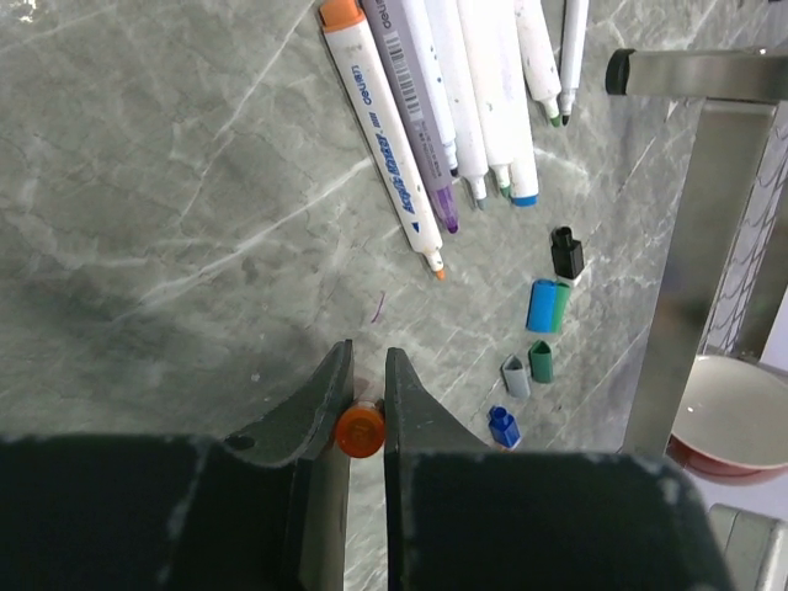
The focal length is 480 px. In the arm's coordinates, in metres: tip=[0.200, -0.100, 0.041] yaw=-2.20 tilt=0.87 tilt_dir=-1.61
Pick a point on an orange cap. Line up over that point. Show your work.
Orange cap: pixel (360, 434)
Where the gripper would land: (306, 317)
Error right in the image ≈ -0.030 m, after correcting for the viewing angle (in raw pixels, the point is right of the landing spot)
Error up in the image ≈ 0.005 m, after correcting for the viewing angle (in raw pixels, the point is below the landing spot)
Image right, in the arm's axes = (cos(yaw), sin(yaw)) = (cos(-2.20), sin(-2.20)) = (-0.589, -0.808)
Image up, in the arm's axes = (-sin(yaw), cos(yaw)) = (0.808, -0.589)
Move = error right · image right + error up · image up = -0.030 · (-0.589, -0.808) + 0.005 · (0.808, -0.589) = (0.022, 0.021) m
Target = tip + move = (0.200, -0.100) + (0.022, 0.021) = (0.222, -0.079) m
Length of the move = √(0.022² + 0.021²) = 0.030 m
Already lined up (within 0.02 m)? 0.030 ≥ 0.02, so no
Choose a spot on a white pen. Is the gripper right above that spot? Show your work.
White pen: pixel (575, 17)
Where the gripper would land: (306, 317)
Error right in the image ≈ 0.143 m
Error up in the image ≈ 0.102 m
Image right, in the arm's axes = (cos(yaw), sin(yaw)) = (cos(-2.20), sin(-2.20)) = (-0.589, -0.808)
Image up, in the arm's axes = (-sin(yaw), cos(yaw)) = (0.808, -0.589)
Move = error right · image right + error up · image up = 0.143 · (-0.589, -0.808) + 0.102 · (0.808, -0.589) = (-0.002, -0.176) m
Target = tip + move = (0.200, -0.100) + (-0.002, -0.176) = (0.198, -0.276) m
Length of the move = √((-0.002)² + (-0.176)²) = 0.176 m
Lined up (within 0.02 m)? 0.176 ≥ 0.02, so no
